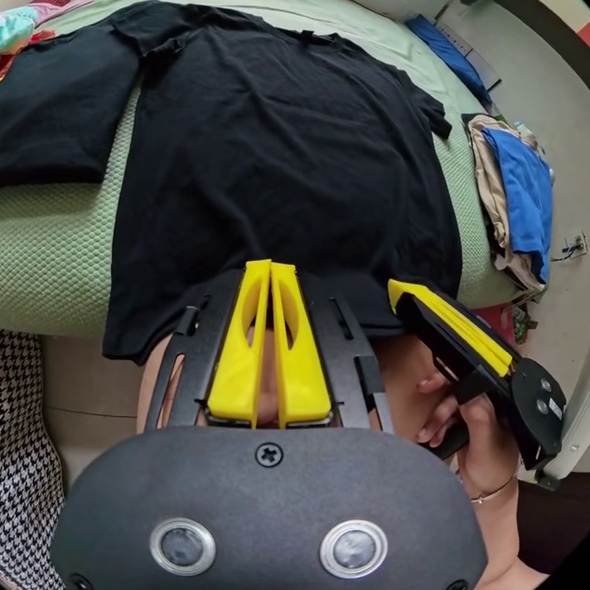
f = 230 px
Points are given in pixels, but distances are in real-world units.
what is distance between pixel (202, 180) and pixel (400, 191)
Answer:
roughly 27.6 centimeters
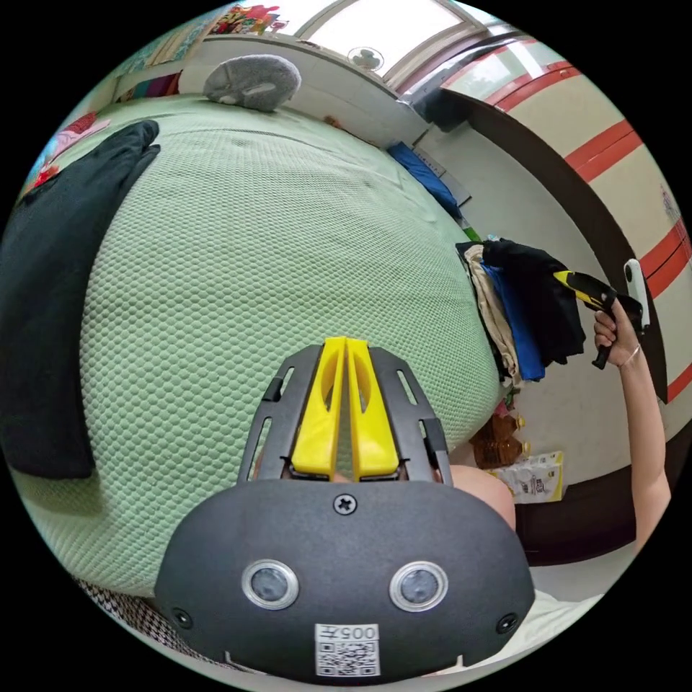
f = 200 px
what is distance between pixel (313, 329) and pixel (247, 329)
Answer:
roughly 6.1 centimeters
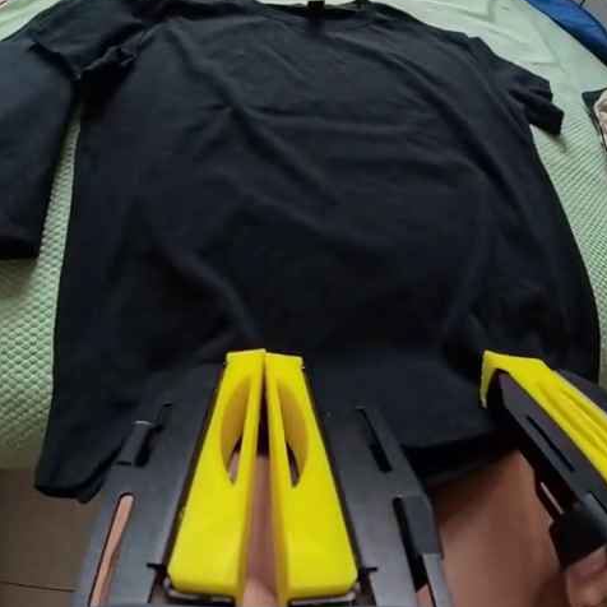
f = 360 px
what is distance between pixel (381, 330) and pixel (325, 219)
Answer:
roughly 10.1 centimeters
